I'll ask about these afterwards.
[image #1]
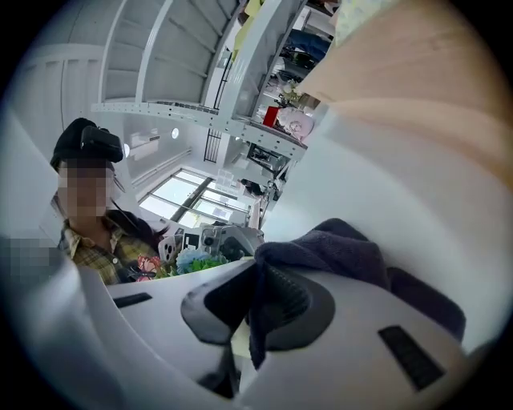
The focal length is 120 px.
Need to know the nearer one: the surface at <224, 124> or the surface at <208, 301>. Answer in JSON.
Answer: {"result": "surface at <208, 301>"}
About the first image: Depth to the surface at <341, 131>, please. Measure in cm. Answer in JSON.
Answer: {"result_cm": 14.2}
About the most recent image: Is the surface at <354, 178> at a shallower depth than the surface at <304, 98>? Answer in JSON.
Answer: {"result": true}
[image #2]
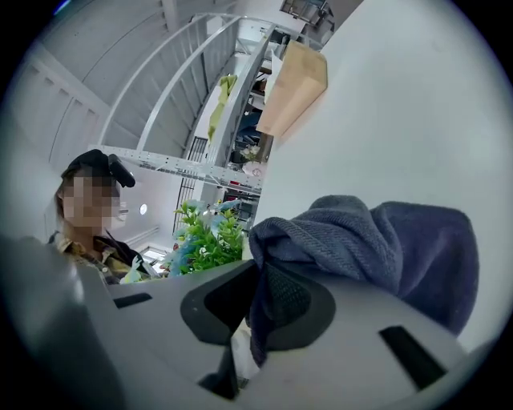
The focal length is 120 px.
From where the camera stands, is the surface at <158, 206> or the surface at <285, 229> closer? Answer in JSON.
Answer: {"result": "surface at <285, 229>"}
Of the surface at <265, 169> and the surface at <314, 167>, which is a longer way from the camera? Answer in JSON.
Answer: {"result": "surface at <265, 169>"}
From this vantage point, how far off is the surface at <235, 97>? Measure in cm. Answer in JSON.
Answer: {"result_cm": 55.7}
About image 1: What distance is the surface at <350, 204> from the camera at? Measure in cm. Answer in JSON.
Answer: {"result_cm": 10.2}
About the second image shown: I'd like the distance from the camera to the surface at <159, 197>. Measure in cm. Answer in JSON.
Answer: {"result_cm": 510.1}
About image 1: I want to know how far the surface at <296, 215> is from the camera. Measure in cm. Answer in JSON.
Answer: {"result_cm": 21.1}
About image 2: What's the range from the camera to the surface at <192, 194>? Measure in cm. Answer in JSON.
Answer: {"result_cm": 621.4}
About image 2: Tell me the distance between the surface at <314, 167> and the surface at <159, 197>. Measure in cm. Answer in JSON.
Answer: {"result_cm": 715.2}
